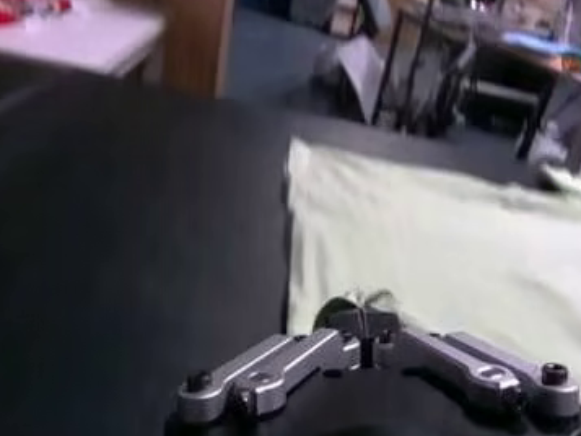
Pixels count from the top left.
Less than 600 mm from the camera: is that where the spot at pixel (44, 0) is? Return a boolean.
false
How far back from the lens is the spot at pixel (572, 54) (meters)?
1.812 m
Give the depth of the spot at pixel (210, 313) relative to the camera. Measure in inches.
13.1 in
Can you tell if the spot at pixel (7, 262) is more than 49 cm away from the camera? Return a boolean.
false
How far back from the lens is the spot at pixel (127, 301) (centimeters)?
32.8 cm
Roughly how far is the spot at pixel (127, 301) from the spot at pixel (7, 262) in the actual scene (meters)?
0.079 m
